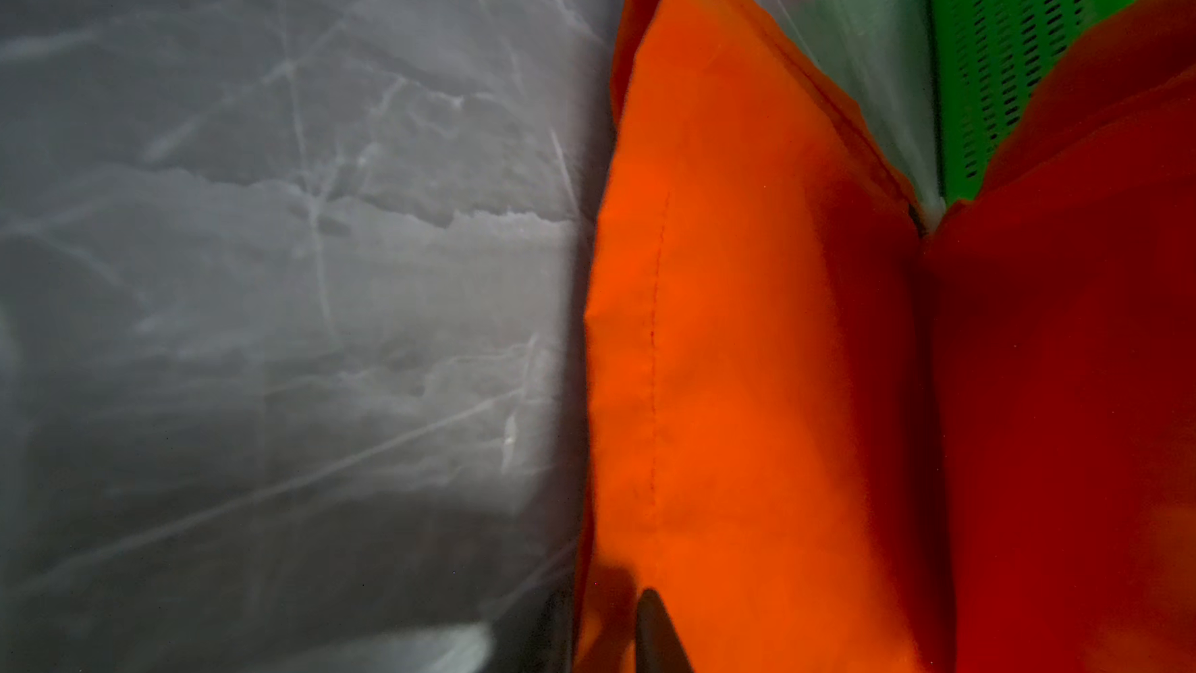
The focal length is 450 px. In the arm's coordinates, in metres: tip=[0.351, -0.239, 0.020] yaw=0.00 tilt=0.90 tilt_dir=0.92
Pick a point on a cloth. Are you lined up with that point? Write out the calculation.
Cloth: pixel (845, 383)
Where the gripper would land if lowered straight down: (601, 620)
Gap right in the picture ≈ 0.093 m
Gap up in the picture ≈ 0.053 m
Picture right, in the arm's axes = (cos(yaw), sin(yaw)) = (cos(0.00), sin(0.00)) = (1.000, 0.000)
Picture up, in the arm's axes = (-sin(yaw), cos(yaw)) = (0.000, 1.000)
Move = gap right × picture right + gap up × picture up = 0.093 × (1.000, 0.000) + 0.053 × (0.000, 1.000) = (0.093, 0.053) m
Target = tip + move = (0.351, -0.239) + (0.093, 0.053) = (0.444, -0.186) m
Distance to move = √(0.093² + 0.053²) = 0.107 m
Lined up (within 0.02 m)? 0.107 ≥ 0.02, so no
